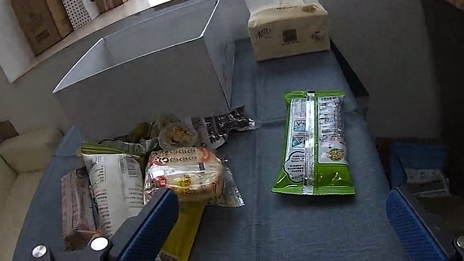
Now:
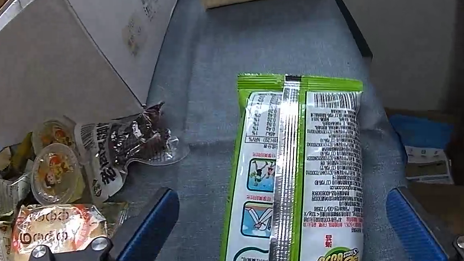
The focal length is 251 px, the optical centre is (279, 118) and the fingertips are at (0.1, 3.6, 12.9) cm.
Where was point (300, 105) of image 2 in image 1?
[315, 101]
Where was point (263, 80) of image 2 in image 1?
[296, 93]
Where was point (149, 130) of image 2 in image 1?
[239, 117]
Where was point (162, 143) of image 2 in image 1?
[247, 122]
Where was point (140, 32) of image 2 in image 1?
[225, 70]
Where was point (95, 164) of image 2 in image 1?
[204, 134]
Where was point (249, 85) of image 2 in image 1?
[290, 96]
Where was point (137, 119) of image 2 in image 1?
[231, 113]
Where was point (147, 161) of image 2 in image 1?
[240, 129]
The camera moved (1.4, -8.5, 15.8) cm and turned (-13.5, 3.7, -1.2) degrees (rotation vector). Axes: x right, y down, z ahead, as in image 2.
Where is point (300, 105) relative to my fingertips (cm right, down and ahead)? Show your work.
Match in image 1: (315, 101)
Lens distortion: small
Without the rotation = (315, 101) rotated by (13.5, -3.7, 1.2) degrees = (301, 40)
Shift in y = 40 − 105 = -65 px
Pixels from centre = 40 − 118 = -78 px
Depth = (focal length × move down − pixels from centre × move ahead) ÷ shift = (251 × (-8.5) − (-78) × 15.8) ÷ (-65) = (-2133.5 − (-1232.4)) ÷ (-65) = -901.1 ÷ (-65) = 13.9 cm
Right of the camera = (x − centre x) × depth ÷ focal length = (300 − 279) × 13.9 ÷ 251 = 1.2 cm
Down from the camera = (y − centre y) × depth ÷ focal length = (105 − 118) × 13.9 ÷ 251 = -0.7 cm
Offset = (right, down, depth) − fingertips = (1.2, -0.7, 13.9) − (0.1, 3.6, 12.9) = (1.1, -4.3, 1.0) cm
Between the fingers? no
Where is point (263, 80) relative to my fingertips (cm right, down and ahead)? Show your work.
Match in image 1: (296, 93)
Lens distortion: small
Without the rotation = (296, 93) rotated by (13.5, -3.7, 1.2) degrees = (281, 31)
Shift in y = 31 − 80 = -49 px
Pixels from centre = 31 − 118 = -87 px
Depth = (focal length × move down − pixels from centre × move ahead) ÷ shift = (251 × (-8.5) − (-87) × 15.8) ÷ (-49) = (-2133.5 − (-1374.6)) ÷ (-49) = -758.9 ÷ (-49) = 15.5 cm
Right of the camera = (x − centre x) × depth ÷ focal length = (263 − 279) × 15.5 ÷ 251 = -1.0 cm
Down from the camera = (y − centre y) × depth ÷ focal length = (80 − 118) × 15.5 ÷ 251 = -2.3 cm
Offset = (right, down, depth) − fingertips = (-1.0, -2.3, 15.5) − (0.1, 3.6, 12.9) = (-1.1, -5.9, 2.6) cm
Between the fingers? no
